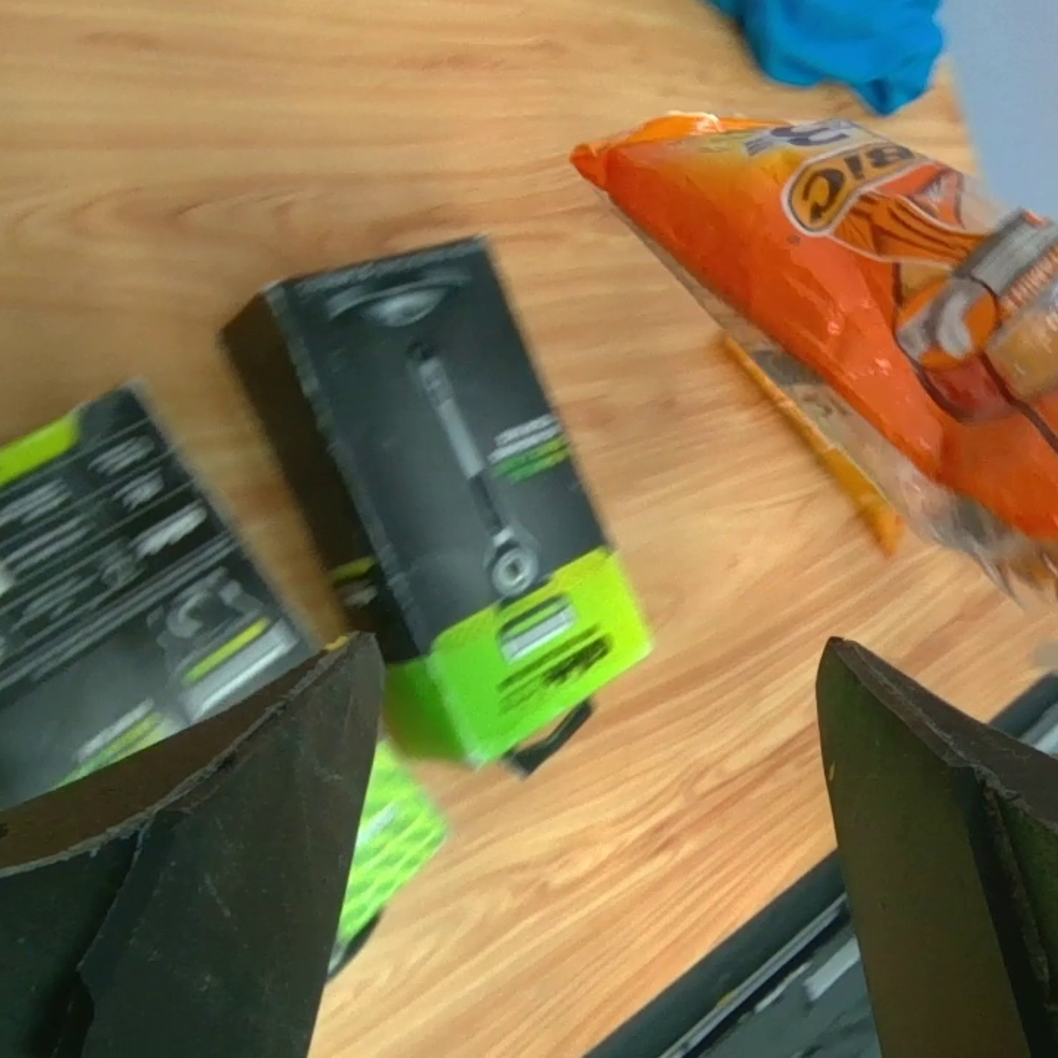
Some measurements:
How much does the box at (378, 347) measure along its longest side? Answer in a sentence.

It comes to about 0.181 metres.

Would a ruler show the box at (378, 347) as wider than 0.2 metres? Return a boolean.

False

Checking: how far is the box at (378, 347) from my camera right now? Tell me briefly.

Around 0.339 metres.

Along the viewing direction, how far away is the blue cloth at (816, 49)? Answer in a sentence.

It's 0.593 metres away.

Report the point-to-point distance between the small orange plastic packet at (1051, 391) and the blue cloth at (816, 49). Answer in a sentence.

My estimate is 0.534 metres.

